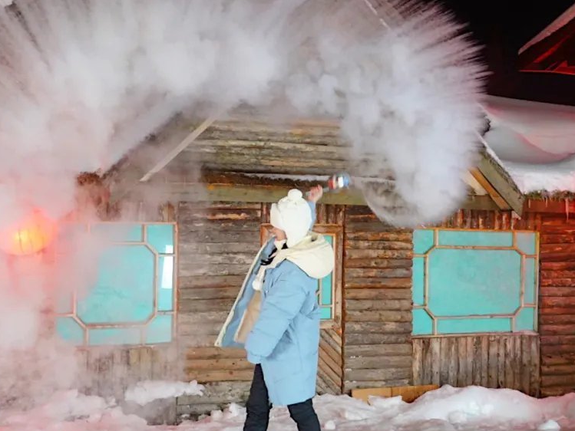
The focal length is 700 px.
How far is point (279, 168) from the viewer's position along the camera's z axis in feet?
26.6

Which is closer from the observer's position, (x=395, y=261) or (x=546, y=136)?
(x=395, y=261)

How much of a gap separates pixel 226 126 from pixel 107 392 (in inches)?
127

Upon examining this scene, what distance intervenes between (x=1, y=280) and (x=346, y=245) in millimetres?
4060

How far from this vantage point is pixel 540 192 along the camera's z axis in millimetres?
8554

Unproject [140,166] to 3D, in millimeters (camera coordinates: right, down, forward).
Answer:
(-1422, -473, 6753)

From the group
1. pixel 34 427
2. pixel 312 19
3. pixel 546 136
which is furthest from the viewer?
pixel 546 136

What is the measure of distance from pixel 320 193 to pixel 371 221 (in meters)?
3.62

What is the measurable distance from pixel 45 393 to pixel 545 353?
261 inches

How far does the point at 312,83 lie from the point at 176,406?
3.95m

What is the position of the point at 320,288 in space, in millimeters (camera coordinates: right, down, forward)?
(404, 904, 8711)

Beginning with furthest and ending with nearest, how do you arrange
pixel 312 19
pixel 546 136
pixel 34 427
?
pixel 546 136 → pixel 312 19 → pixel 34 427

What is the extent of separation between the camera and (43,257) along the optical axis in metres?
7.45

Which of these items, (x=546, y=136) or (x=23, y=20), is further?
(x=546, y=136)

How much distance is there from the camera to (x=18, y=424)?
7068mm

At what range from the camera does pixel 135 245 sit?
7.85m

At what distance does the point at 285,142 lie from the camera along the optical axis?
26.5 feet

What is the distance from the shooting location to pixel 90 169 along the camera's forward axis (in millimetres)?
6636

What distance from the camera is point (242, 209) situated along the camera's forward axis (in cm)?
830

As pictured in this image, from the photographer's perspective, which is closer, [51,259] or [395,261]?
[51,259]

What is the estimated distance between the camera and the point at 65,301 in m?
7.60

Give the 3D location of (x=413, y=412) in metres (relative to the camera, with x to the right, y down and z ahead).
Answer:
(1.43, 2.24, 8.11)

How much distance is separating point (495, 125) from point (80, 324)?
687 centimetres
